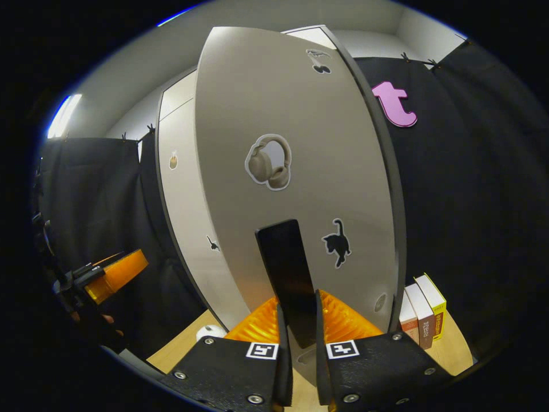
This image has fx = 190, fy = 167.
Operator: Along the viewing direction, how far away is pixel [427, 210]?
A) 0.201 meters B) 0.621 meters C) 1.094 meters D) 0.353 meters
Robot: B)
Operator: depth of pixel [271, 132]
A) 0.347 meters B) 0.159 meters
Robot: B)
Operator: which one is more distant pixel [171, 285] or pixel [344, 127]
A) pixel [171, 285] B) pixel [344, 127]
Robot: A)
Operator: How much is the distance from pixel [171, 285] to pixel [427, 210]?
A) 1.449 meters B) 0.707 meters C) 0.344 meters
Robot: A)
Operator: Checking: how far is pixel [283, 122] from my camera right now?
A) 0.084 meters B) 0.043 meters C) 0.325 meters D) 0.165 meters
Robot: D)
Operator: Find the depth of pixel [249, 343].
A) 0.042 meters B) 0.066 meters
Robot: B)
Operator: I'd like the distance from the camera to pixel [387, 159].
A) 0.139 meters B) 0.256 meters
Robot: B)
